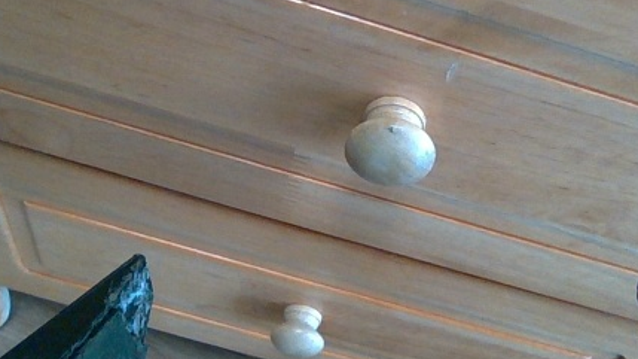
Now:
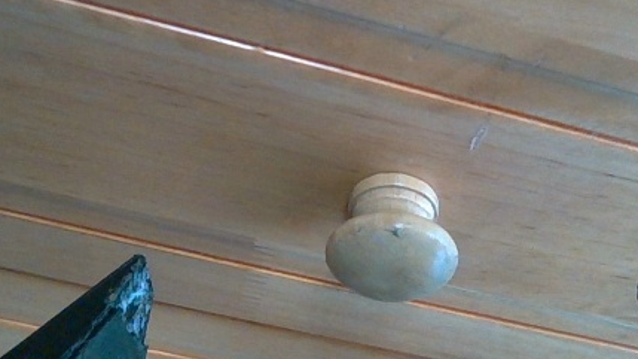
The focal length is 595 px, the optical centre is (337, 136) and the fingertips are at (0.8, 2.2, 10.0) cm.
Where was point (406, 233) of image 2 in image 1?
[398, 131]
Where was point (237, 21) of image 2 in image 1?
out of view
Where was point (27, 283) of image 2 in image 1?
[121, 186]
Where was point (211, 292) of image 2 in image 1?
[258, 195]
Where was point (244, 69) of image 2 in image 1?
[295, 17]
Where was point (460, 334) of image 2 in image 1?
[446, 239]
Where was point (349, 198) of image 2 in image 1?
[363, 114]
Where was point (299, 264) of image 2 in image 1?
[326, 171]
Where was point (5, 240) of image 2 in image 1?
[112, 147]
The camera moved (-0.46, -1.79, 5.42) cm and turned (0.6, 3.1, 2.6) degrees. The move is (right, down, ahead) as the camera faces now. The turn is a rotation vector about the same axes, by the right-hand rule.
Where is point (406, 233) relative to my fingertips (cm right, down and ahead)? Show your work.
Same point in image 1: (398, 131)
Lens distortion: small
Corrected for the turn = (398, 131) rotated by (-0.6, -3.1, -2.6) degrees = (365, 135)
Disparity in y = 135 - 233 = -98 px
Pixels from centre = 135 - 136 = -1 px
Depth = (focal length * move down - pixels from centre * move ahead) / disparity = (595 * (-1.79) - (-1) * 5.42) / (-98) = (-1065.05 - (-5.42)) / (-98) = -1059.63 / (-98) = 10.8 cm
Right of the camera = (x - centre x) * depth / focal length = (406 - 337) * 10.8 / 595 = 1.3 cm
Down from the camera = (y - centre y) * depth / focal length = (233 - 136) * 10.8 / 595 = 1.8 cm
From the fingertips = (right, down, depth) - fingertips = (1.3, 1.8, 10.8) - (0.8, 2.2, 10.0) = (0.5, -0.4, 0.8) cm
Between the fingers? maybe
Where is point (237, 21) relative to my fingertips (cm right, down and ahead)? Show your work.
Same point in image 1: out of view, so can't triangulate
Estimated depth ≈ 10.0 cm
Right of the camera = (x - centre x) * depth / focal length = (237 - 337) * 10.0 / 595 = -1.7 cm
Down from the camera = (y - centre y) * depth / focal length = (21 - 136) * 10.0 / 595 = -1.9 cm
From the fingertips = (right, down, depth) - fingertips = (-1.7, -1.9, 10.0) - (0.8, 2.2, 10.0) = (-2.5, -4.1, 0.0) cm
Between the fingers? no
